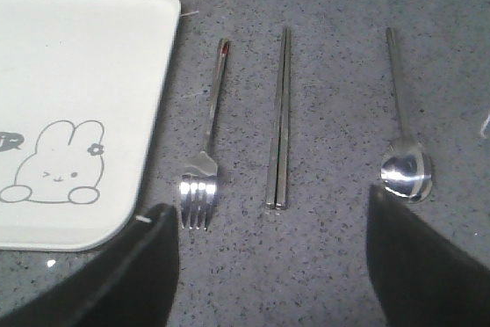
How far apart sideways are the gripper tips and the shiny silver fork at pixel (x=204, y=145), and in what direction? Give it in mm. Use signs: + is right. -52
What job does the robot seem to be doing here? It looks like it's picking up or arranging utensils on a speckled surface.
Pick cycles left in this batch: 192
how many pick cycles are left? There are 192 pick cycles left in this batch.
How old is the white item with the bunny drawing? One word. Unknown
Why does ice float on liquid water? Ice is less dense than liquid water because its molecules spread out when it freezes.
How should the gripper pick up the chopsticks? Close gently around the middle of both sticks so they stay together and don't roll or slip.
